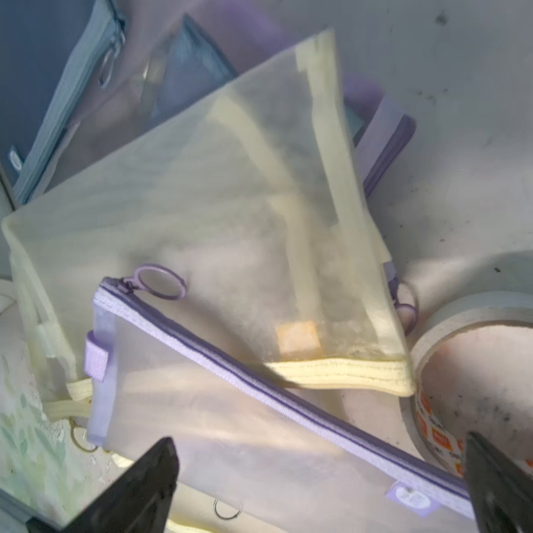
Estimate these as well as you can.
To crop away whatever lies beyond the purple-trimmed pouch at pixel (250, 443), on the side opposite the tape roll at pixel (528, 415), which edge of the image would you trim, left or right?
left
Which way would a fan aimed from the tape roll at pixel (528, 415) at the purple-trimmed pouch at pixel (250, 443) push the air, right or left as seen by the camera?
left
